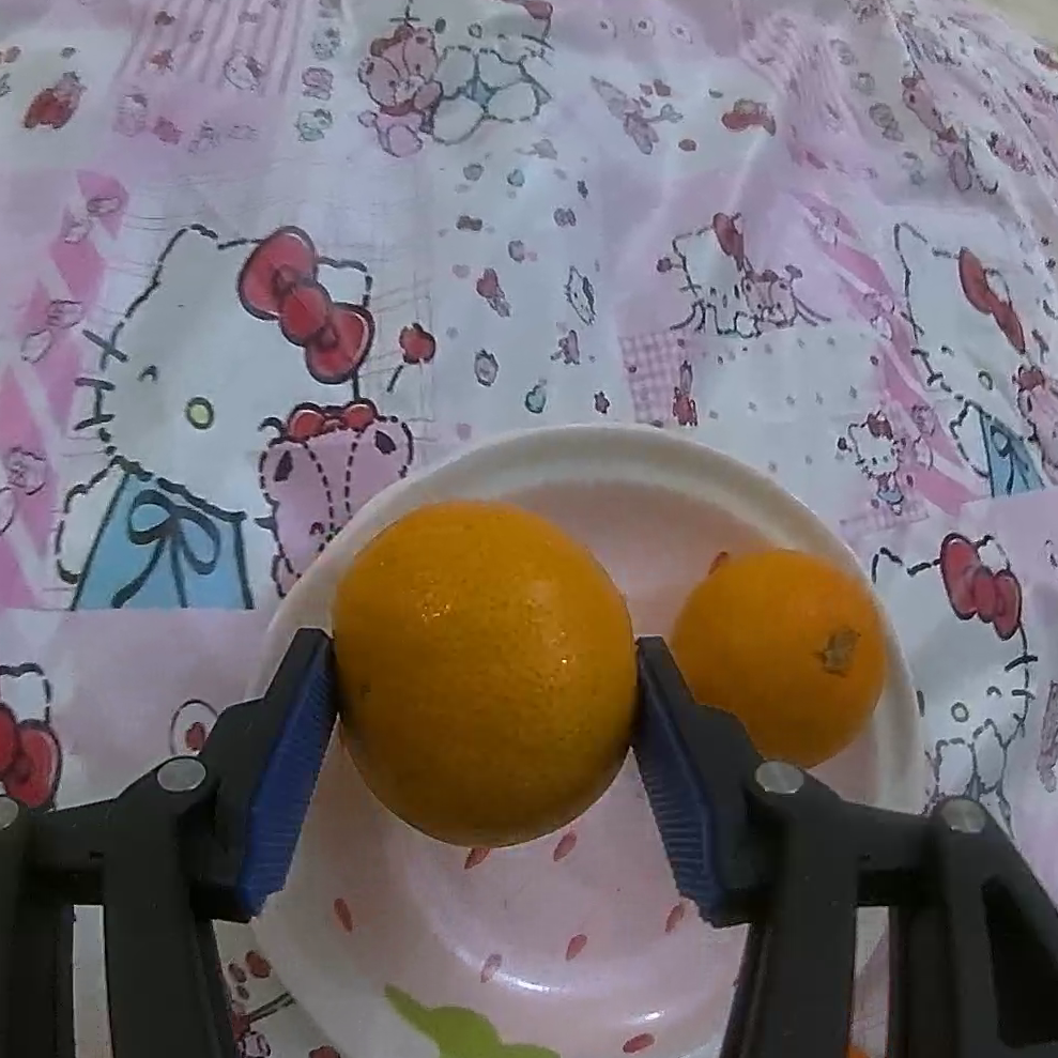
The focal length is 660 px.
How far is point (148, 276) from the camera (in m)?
0.196
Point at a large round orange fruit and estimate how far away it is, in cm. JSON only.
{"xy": [483, 638], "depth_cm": 9.4}
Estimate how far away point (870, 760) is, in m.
0.168
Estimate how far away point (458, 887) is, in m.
0.151
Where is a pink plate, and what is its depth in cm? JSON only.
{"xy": [541, 985], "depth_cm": 14.1}
